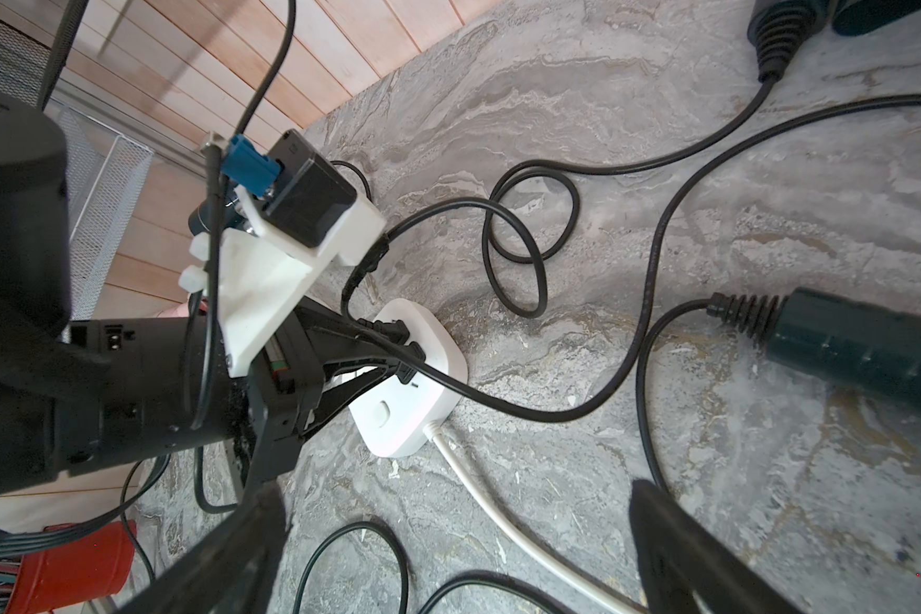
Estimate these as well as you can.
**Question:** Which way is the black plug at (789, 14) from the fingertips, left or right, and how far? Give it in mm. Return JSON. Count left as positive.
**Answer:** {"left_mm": -172}

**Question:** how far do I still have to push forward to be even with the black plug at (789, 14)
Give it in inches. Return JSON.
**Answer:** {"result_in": 7}

